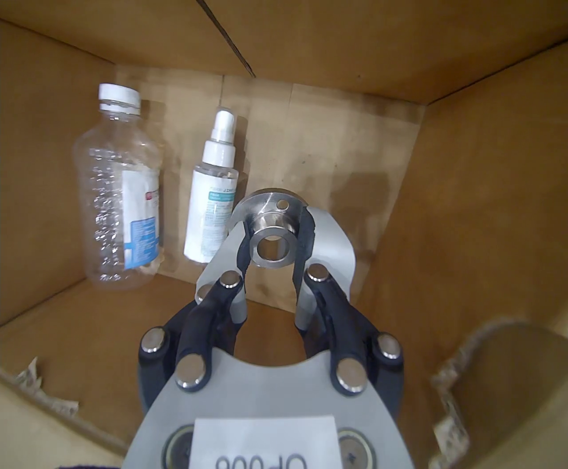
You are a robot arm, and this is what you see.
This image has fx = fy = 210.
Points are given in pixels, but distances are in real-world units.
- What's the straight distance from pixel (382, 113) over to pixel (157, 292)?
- ~271mm
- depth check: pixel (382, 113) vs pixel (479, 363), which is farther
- pixel (382, 113)
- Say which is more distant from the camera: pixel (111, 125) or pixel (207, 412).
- pixel (111, 125)
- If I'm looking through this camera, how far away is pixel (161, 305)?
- ~211mm
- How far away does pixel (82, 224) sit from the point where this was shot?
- ~201mm
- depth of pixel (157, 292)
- ~226mm
